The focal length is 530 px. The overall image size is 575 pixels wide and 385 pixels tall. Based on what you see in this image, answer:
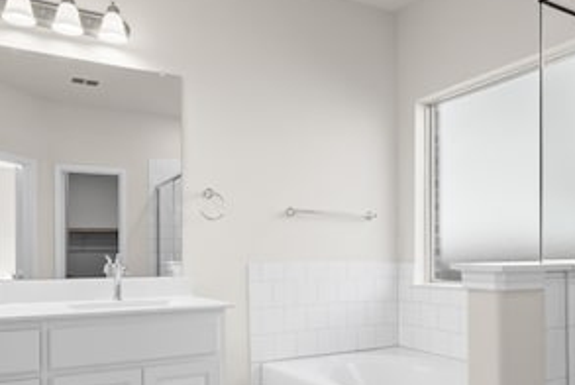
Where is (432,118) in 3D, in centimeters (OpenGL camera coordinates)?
(91, 44, -350)

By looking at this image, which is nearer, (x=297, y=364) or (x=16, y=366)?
(x=16, y=366)

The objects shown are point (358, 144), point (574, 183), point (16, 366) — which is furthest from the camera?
point (358, 144)

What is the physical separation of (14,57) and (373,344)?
2487mm

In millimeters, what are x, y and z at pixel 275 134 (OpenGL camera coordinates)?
(-73, 308, -3089)

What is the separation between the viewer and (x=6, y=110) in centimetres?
243

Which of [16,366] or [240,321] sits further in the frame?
[240,321]

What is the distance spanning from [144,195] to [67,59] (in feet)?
2.33

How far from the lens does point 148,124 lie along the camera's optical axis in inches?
106

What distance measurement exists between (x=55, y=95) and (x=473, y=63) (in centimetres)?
218

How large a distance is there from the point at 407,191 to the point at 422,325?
843 millimetres

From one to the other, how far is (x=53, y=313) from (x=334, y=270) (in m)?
1.73

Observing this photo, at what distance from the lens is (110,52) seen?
268 cm

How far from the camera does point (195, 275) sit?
8.98 ft

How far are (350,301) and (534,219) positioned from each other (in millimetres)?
1111

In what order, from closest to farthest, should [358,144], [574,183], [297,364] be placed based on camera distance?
[574,183], [297,364], [358,144]

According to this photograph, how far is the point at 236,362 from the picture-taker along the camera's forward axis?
2803 mm

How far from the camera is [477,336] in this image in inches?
59.9

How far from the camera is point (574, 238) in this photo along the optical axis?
2329 millimetres

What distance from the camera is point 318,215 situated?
3.18m

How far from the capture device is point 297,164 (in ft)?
10.3

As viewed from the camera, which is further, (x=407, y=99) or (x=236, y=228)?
(x=407, y=99)

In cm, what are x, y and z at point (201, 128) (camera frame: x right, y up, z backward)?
(-46, 32, -284)
